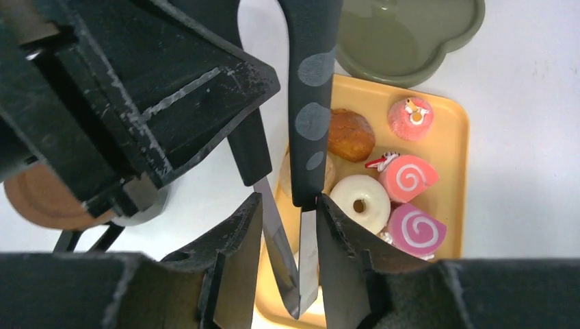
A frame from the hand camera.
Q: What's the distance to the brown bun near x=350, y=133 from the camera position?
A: 35.0 centimeters
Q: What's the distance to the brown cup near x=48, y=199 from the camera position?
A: 22.7 centimeters
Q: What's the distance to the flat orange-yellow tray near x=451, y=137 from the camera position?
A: 37.9 centimeters
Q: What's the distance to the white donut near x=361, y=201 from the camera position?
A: 33.1 centimeters
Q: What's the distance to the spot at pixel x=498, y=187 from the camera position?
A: 36.4 centimeters
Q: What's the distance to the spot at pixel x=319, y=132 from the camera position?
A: 12.0 centimeters
